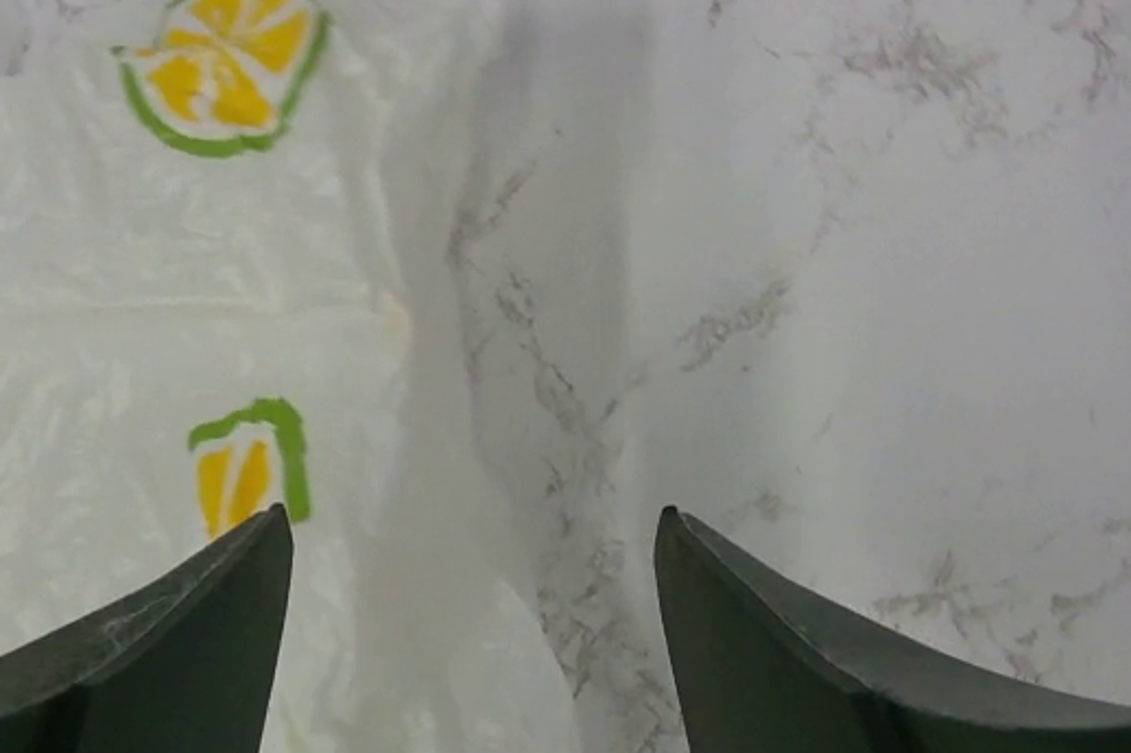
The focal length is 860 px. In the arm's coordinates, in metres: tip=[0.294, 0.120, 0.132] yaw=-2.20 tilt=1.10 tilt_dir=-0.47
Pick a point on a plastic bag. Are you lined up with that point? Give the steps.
Plastic bag: pixel (123, 302)
Spot straight below the gripper: (593, 560)
Error right in the picture ≈ -0.108 m
Error up in the picture ≈ 0.067 m
Picture right, in the arm's axes = (cos(yaw), sin(yaw)) = (cos(-2.20), sin(-2.20)) = (-0.589, -0.808)
Picture up, in the arm's axes = (-sin(yaw), cos(yaw)) = (0.808, -0.589)
Move = error right · picture right + error up · picture up = -0.108 · (-0.589, -0.808) + 0.067 · (0.808, -0.589) = (0.118, 0.048) m
New position = tip + move = (0.294, 0.120) + (0.118, 0.048) = (0.412, 0.168) m
Length of the move = √(0.118² + 0.048²) = 0.127 m
Lined up (within 0.02 m)? 0.127 ≥ 0.02, so no
